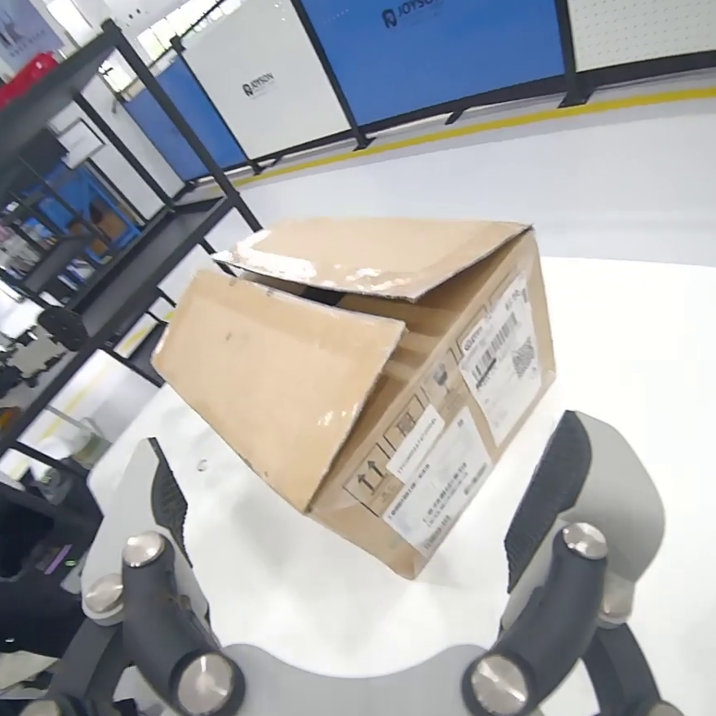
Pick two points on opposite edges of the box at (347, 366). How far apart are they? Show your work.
Actual size ≈ 22.3 cm
Edge pixels: (268, 484), (447, 220)
Size in the image = √((447 - 268)² + (484 - 220)²) = 319 px
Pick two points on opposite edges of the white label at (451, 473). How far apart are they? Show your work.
Actual size ≈ 9.7 cm
Edge pixels: (404, 538), (479, 435)
Size in the image = √((479 - 404)² + (538 - 435)²) = 127 px
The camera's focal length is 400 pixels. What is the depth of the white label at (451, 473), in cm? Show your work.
Distance = focal length × actual size / size in the image = 400 × 9.7 / 127 = 30.6 cm
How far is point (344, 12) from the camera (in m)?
2.182
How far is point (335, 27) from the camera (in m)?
2.290
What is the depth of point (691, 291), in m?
0.353
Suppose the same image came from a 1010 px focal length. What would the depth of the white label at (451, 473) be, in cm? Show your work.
Distance = focal length × actual size / size in the image = 1010 × 9.7 / 127 = 77.1 cm
